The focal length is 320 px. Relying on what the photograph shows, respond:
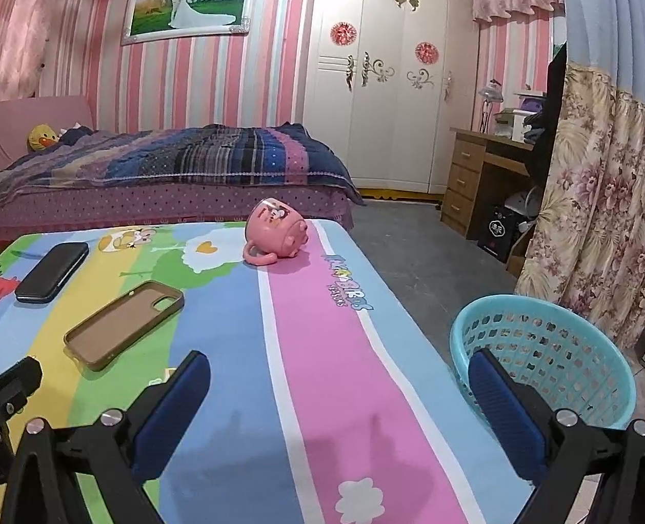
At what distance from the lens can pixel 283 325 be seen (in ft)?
1.071

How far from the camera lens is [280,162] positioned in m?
1.148

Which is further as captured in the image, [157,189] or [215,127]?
[215,127]

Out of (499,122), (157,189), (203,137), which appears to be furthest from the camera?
(499,122)

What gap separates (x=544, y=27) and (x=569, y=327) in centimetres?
254.5

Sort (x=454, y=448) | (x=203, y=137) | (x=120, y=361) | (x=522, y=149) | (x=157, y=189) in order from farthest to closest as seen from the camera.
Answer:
(x=203, y=137), (x=522, y=149), (x=157, y=189), (x=120, y=361), (x=454, y=448)

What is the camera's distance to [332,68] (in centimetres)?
216.9

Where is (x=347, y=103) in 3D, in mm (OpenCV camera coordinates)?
(190, -1276, 2320)

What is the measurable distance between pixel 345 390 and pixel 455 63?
9.847ft

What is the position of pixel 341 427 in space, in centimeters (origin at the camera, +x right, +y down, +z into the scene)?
(1.3, 12.8, 22.0)

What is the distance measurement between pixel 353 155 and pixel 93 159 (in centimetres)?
197.7

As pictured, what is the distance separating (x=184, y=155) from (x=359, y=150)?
1720 millimetres

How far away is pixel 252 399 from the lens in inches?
9.42

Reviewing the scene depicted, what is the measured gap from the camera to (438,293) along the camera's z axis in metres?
1.364

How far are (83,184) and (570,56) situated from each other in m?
1.680

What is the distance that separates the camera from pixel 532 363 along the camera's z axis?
1.241 feet

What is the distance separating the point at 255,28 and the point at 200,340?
313.6 cm

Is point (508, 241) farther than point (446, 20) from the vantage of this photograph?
No

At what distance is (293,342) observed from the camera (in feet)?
1.002

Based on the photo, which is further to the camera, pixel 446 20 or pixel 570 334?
pixel 446 20

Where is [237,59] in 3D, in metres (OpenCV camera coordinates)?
(-0.831, -1.916, 2.485)

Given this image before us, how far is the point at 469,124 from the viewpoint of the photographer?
2541 millimetres

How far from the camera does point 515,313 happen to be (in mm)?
376
